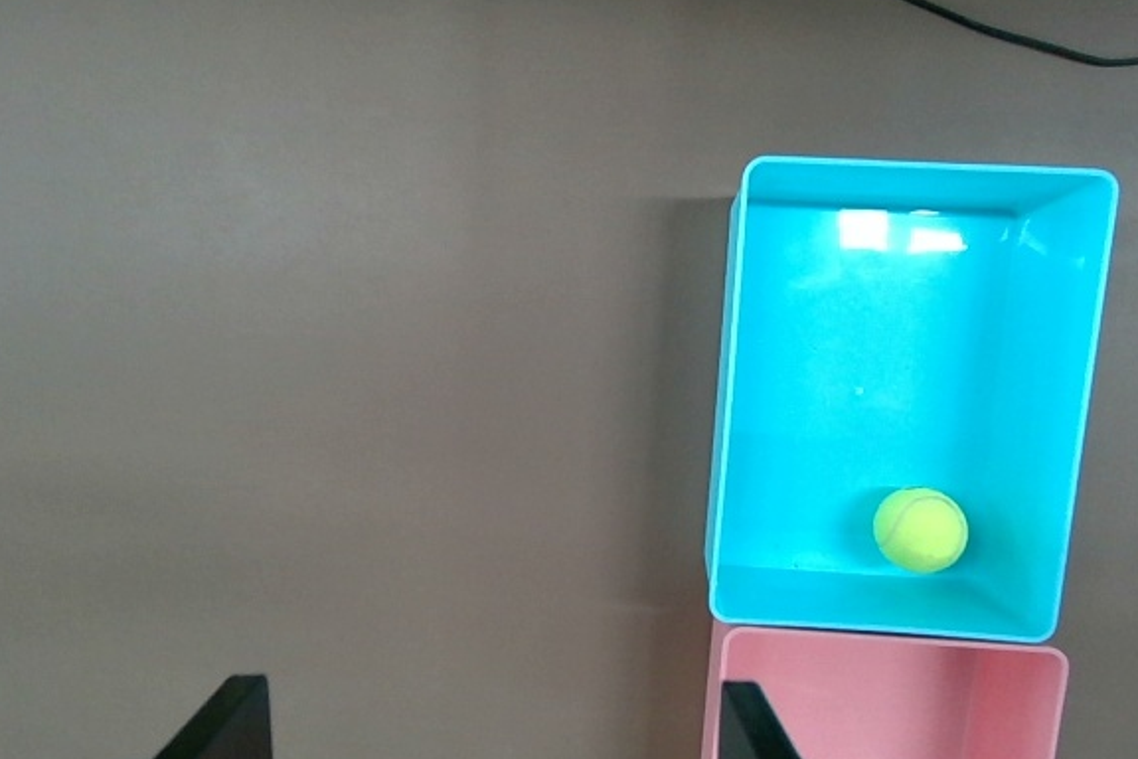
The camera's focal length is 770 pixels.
Query: For a grab at the centre of this view, which way would the grab be too far relative to the blue bin at (913, 309), left or right?
Options: right | left
Result: left
Query: When adding a border on one side to centre the blue bin at (913, 309), which side gets the border, right or left?
Options: right | left
Result: right
Query: Would placing the blue bin at (913, 309) require less free space than placing the ball at (917, 526)?
Options: yes | no
Result: no
Query: Would the gripper need to open wider for the blue bin at (913, 309) than for the ball at (917, 526)?
Options: yes | no
Result: yes
